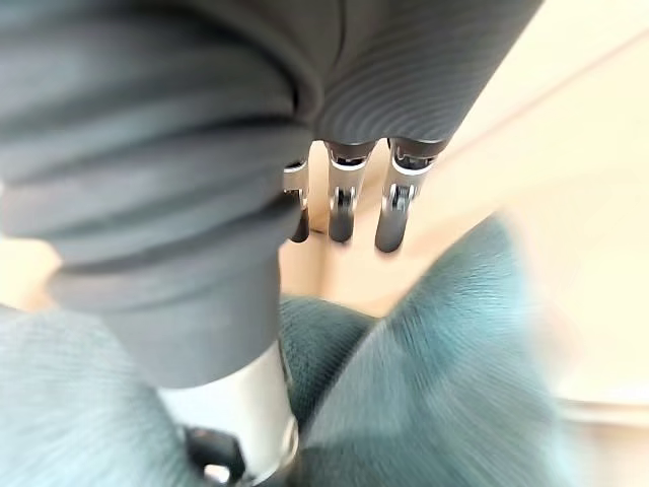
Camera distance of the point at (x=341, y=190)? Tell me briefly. Looks like 155 millimetres.
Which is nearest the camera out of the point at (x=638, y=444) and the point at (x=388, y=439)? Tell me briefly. The point at (x=388, y=439), it seems.
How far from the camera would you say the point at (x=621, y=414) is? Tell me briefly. 132 millimetres.
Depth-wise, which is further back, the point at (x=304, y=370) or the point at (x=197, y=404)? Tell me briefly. the point at (x=304, y=370)
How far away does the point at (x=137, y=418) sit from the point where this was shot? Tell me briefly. Maybe 75 millimetres.
